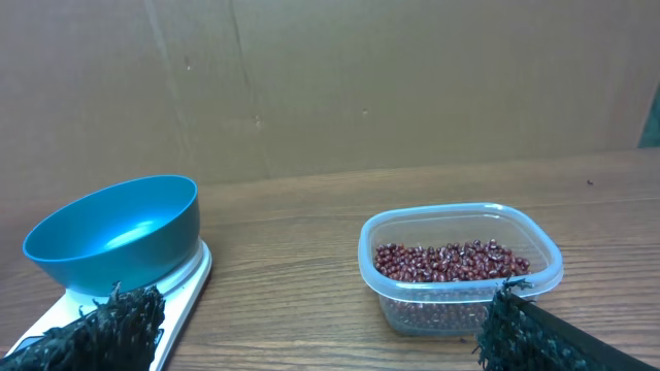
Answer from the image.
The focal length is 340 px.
Compared with the jaws, the scale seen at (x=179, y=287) is off to the left.
Straight-line range from the fingertips to the bowl seen at (x=101, y=228): 0.417 m.
In the pointing direction, the distance still to close between the jaws and the scale is 0.203 m.
